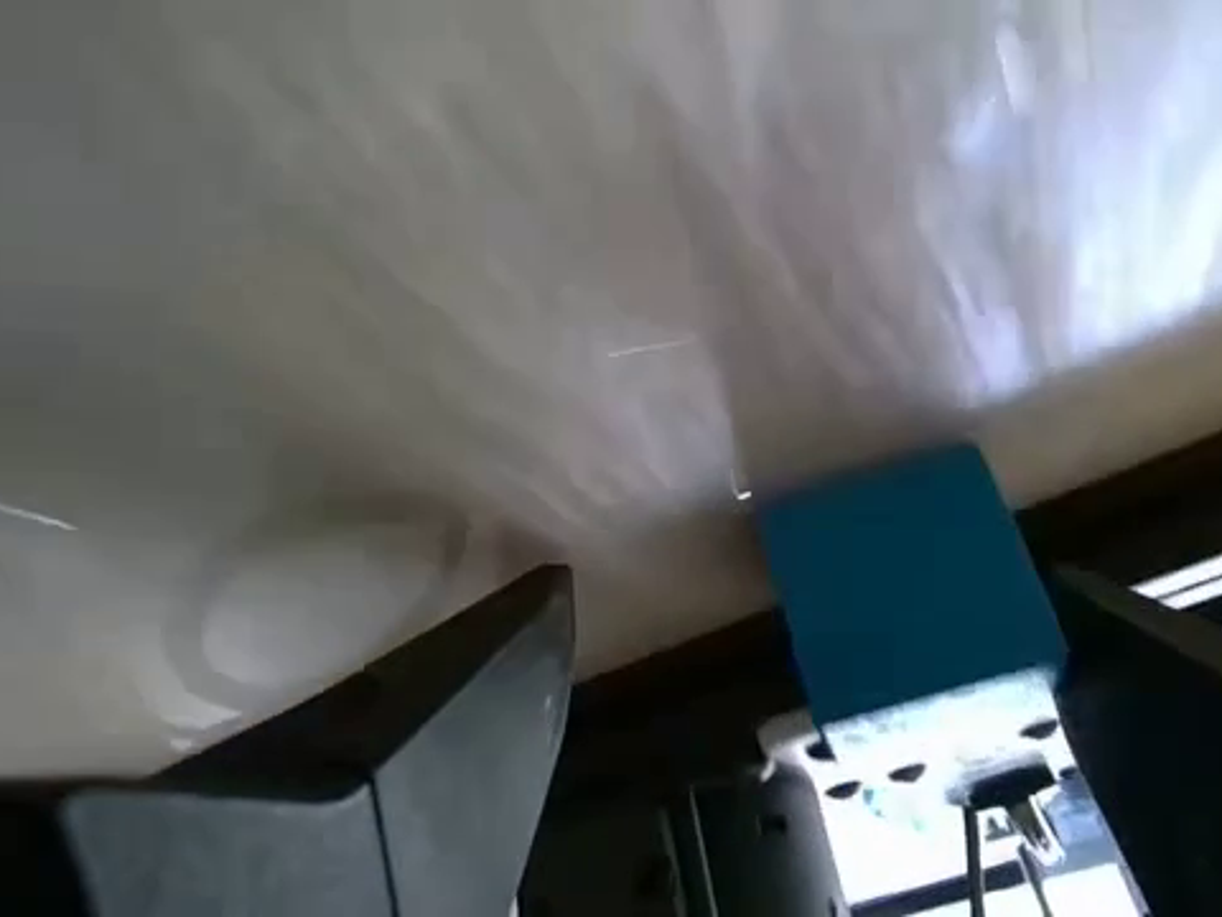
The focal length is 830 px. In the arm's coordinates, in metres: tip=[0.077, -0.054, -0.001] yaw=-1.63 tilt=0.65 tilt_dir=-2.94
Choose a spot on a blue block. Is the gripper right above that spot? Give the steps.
Blue block: pixel (915, 599)
Spot straight below the gripper: (792, 538)
Offset right in the image ≈ 0.010 m
Offset up in the image ≈ 0.011 m (measured parallel to the ground, though from here the point appears below the landing spot)
Image right, in the arm's axes = (cos(yaw), sin(yaw)) = (cos(-1.63), sin(-1.63)) = (-0.059, -0.998)
Image up, in the arm's axes = (-sin(yaw), cos(yaw)) = (0.998, -0.059)
Move = offset right × image right + offset up × image up = 0.010 × (-0.059, -0.998) + 0.011 × (0.998, -0.059) = (0.010, -0.011) m
Goal = tip + move = (0.077, -0.054) + (0.010, -0.011) = (0.087, -0.065) m
Distance to move = √(0.010² + (-0.011)²) = 0.015 m
Lined up (within 0.02 m)? 0.015 < 0.02, so yes
